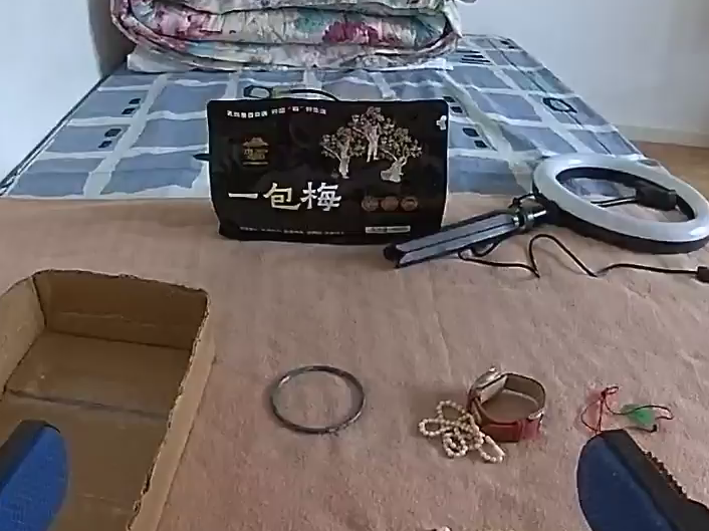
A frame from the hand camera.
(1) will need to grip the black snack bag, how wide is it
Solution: Around 0.144 m.
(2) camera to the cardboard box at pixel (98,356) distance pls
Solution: Around 0.478 m.
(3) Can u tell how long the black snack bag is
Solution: Around 0.236 m.
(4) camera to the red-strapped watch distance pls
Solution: Around 0.447 m.
